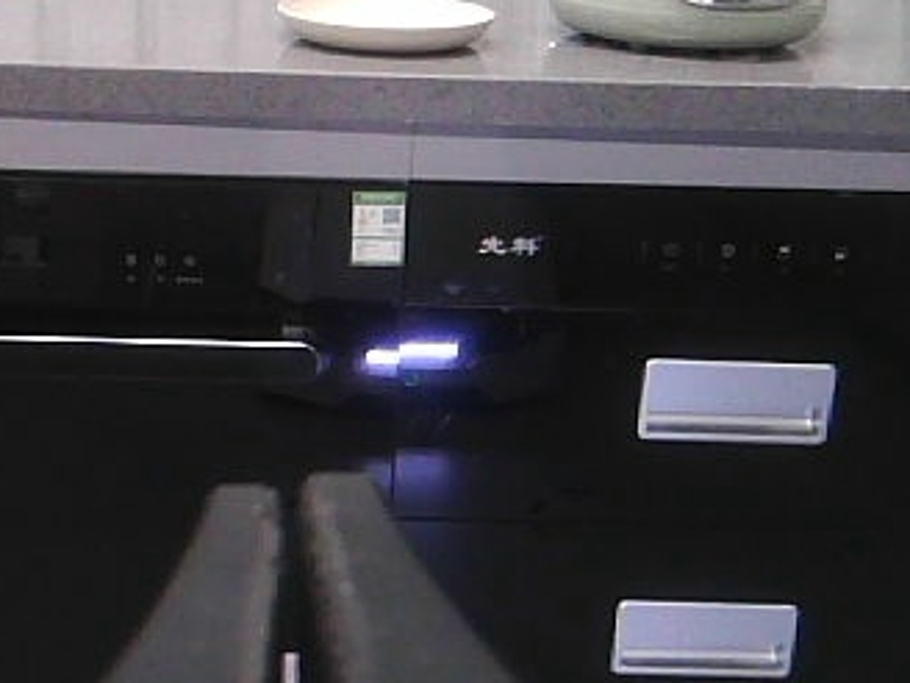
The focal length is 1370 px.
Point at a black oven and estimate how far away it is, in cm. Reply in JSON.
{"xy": [719, 445], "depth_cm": 116.5}
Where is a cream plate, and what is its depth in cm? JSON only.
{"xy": [345, 29], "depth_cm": 116.6}
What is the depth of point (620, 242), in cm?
110.9
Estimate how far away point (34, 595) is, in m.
1.21
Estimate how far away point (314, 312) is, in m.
1.13
